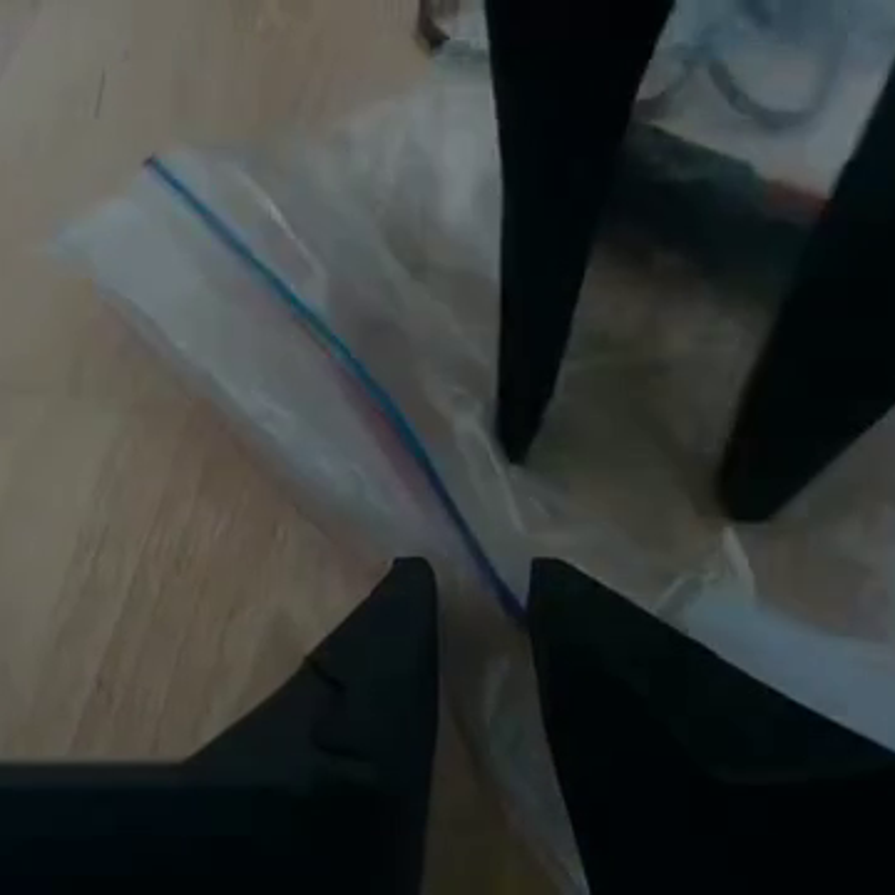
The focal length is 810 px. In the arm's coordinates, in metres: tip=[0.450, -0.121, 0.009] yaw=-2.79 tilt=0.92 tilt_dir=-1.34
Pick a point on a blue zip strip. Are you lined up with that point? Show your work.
Blue zip strip: at (157, 170)
Spot straight below the gripper: (481, 609)
Error right in the picture ≈ -0.058 m
Error up in the picture ≈ 0.081 m
Picture right, in the arm's axes = (cos(yaw), sin(yaw)) = (cos(-2.79), sin(-2.79)) = (-0.939, -0.344)
Picture up, in the arm's axes = (-sin(yaw), cos(yaw)) = (0.344, -0.939)
Move = error right × picture right + error up × picture up = -0.058 × (-0.939, -0.344) + 0.081 × (0.344, -0.939) = (0.082, -0.056) m
Target = tip + move = (0.450, -0.121) + (0.082, -0.056) = (0.532, -0.177) m
Distance to move = √(0.082² + (-0.056)²) = 0.099 m
Lined up (within 0.02 m)? 0.099 ≥ 0.02, so no
